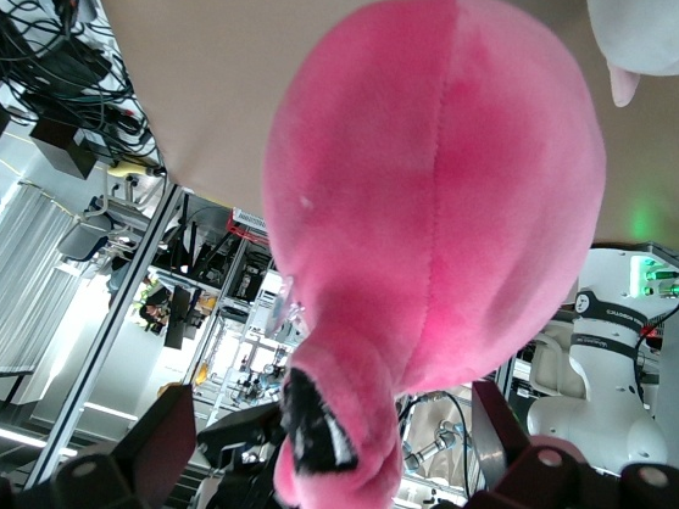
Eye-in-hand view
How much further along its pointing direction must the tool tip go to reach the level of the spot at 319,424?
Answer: 4 centimetres
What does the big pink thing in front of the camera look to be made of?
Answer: Soft plush fabric
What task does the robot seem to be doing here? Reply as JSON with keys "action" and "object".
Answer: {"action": "grasping", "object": "pink plush toy"}
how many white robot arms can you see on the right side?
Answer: Just one
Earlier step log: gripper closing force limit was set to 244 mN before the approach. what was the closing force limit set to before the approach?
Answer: The closing force limit was set to 244 mN.
